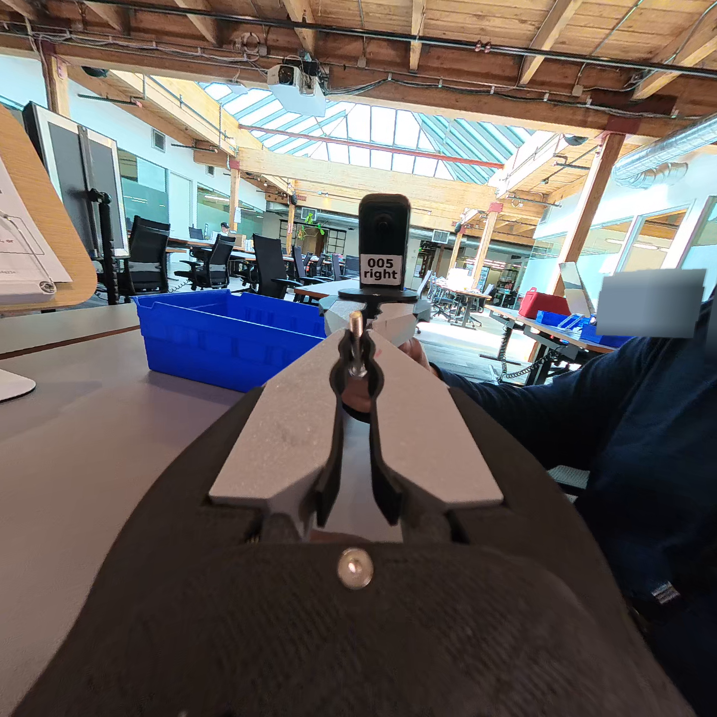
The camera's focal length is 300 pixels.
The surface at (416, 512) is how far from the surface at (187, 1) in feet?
approximately 17.2ft
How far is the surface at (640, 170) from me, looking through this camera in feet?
approximately 11.9ft
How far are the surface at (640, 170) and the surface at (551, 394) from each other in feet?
approximately 16.6ft
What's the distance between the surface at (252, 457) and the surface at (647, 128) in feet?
approximately 17.4ft
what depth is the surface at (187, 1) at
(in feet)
approximately 10.4ft
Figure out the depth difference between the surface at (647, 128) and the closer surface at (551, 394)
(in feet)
approximately 9.7ft
